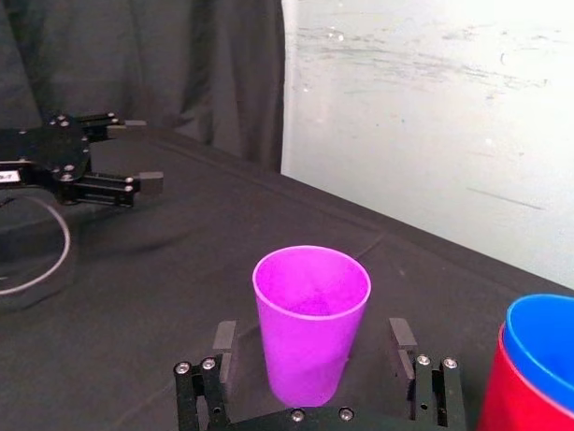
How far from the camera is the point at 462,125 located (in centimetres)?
62.9

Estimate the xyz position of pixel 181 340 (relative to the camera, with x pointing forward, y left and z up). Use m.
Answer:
(0.263, 0.076, -0.090)

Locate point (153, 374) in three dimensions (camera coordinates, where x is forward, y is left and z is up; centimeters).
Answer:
(23.7, 8.7, -10.3)

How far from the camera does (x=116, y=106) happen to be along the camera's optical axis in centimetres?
72.8

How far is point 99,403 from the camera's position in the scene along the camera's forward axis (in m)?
0.22

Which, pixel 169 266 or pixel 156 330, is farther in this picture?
pixel 169 266

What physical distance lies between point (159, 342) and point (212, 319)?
4.2 centimetres

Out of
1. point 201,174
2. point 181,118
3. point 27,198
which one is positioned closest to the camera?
point 27,198

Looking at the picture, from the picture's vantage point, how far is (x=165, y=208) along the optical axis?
1.465 ft

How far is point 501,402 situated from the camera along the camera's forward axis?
0.537 feet

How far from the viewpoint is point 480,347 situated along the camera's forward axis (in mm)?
269

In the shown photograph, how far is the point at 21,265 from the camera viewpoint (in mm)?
334

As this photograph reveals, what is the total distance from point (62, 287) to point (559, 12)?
2.242 feet

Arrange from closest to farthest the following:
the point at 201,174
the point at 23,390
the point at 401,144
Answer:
the point at 23,390 → the point at 201,174 → the point at 401,144

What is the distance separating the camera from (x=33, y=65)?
2.038 feet

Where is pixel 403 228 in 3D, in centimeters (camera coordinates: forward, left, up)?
(42.2, -13.4, -1.5)

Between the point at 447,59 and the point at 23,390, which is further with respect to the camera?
the point at 447,59

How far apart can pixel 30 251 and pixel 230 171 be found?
281 millimetres

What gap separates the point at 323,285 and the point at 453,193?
1.744ft

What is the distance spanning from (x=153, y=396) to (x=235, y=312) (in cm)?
8.6

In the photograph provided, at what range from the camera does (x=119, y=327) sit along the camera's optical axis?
272mm

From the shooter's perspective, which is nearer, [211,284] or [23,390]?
[23,390]

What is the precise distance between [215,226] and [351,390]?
0.774 ft
